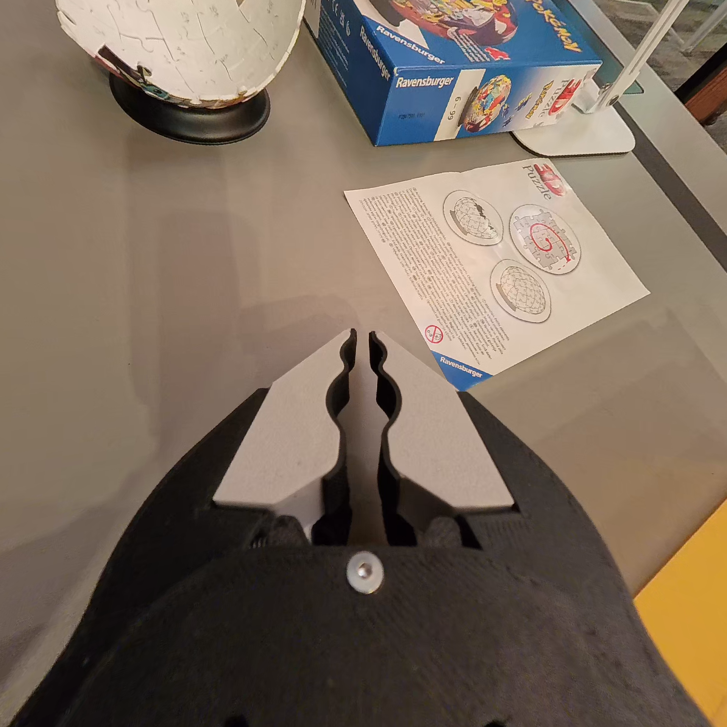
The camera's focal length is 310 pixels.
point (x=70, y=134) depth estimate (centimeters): 16.7
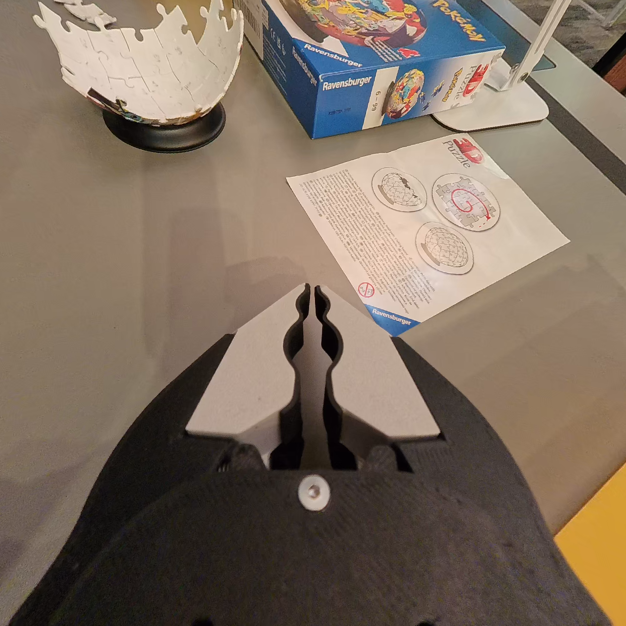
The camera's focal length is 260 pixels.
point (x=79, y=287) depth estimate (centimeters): 15.4
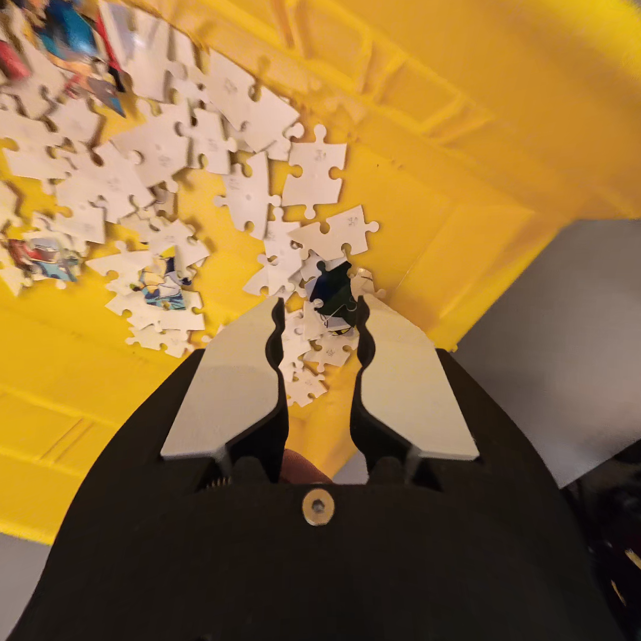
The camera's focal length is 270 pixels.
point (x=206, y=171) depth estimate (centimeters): 13.3
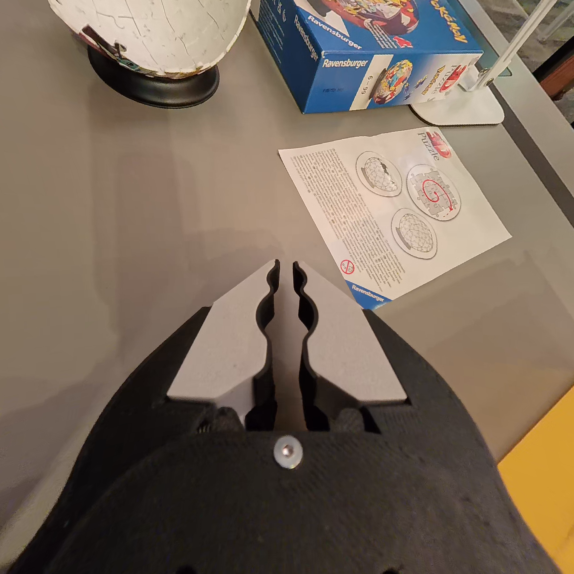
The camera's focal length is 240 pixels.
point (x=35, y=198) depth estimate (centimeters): 13.8
